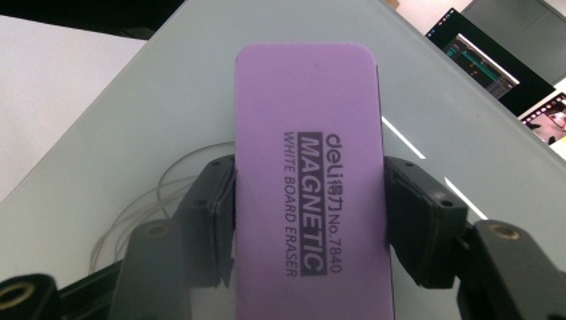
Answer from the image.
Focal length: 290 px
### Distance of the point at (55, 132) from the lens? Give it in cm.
29.8cm

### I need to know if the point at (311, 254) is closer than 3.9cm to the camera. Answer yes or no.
No

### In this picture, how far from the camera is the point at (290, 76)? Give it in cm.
8.5cm

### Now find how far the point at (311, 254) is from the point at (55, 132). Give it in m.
0.332m

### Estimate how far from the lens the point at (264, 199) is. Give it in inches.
3.2in

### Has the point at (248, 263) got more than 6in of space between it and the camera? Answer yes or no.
No

